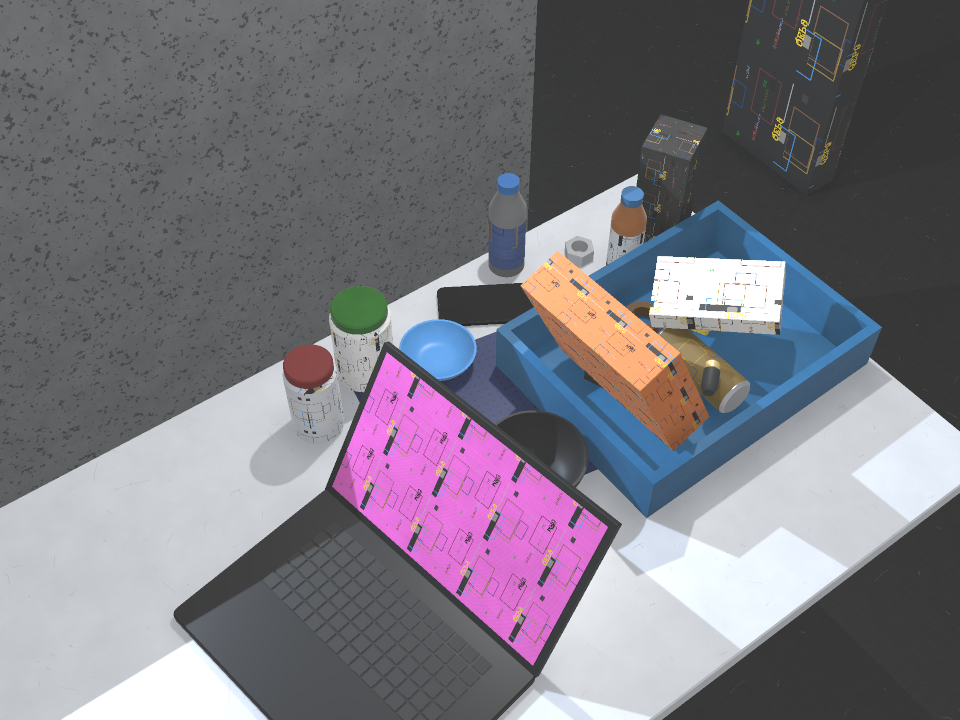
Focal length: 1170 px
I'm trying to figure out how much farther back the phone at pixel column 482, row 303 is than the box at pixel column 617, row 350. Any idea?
1.0 feet
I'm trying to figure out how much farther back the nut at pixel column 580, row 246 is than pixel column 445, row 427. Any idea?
1.3 feet
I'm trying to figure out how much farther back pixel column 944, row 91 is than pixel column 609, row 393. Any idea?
5.2 feet
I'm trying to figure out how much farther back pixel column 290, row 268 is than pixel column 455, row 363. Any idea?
1.1 feet
